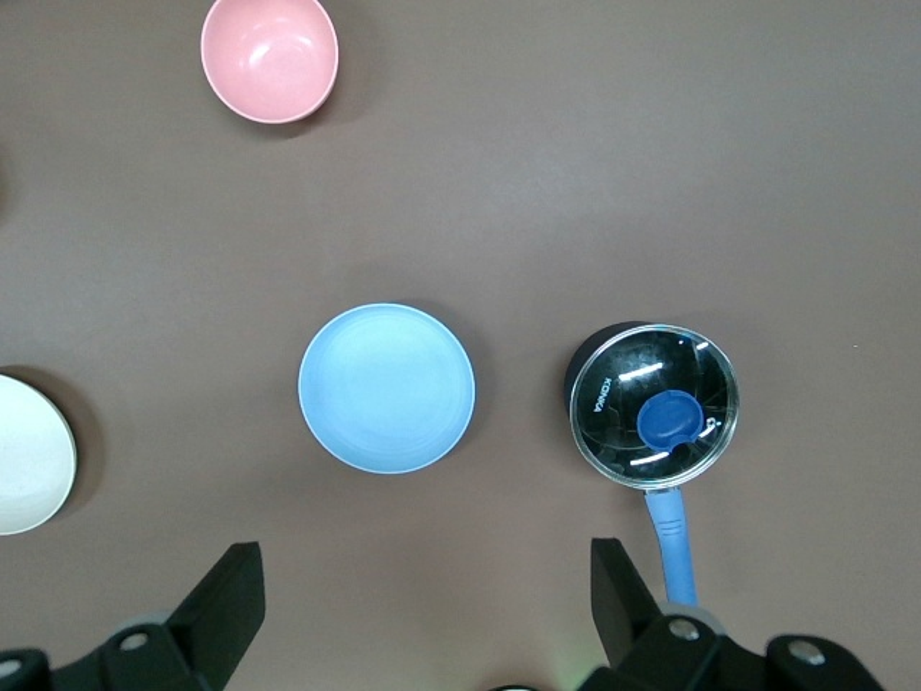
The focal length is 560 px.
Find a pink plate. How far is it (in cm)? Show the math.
Position in the image: (269, 51)
Endpoints: (202, 61), (337, 61)
Size in the image = 337 - 202 = 135 px
True size ≈ 13.2 cm
Depth = focal length · true size / size in the image = 560 · 13.2 / 135 = 54.8 cm
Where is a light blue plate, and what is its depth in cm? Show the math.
Position in the image: (384, 382)
Endpoints: (298, 388), (474, 388)
Size in the image = 474 - 298 = 176 px
True size ≈ 19.8 cm
Depth = focal length · true size / size in the image = 560 · 19.8 / 176 = 63.0 cm
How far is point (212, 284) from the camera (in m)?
0.635
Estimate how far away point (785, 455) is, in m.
0.650
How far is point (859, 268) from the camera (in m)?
0.612
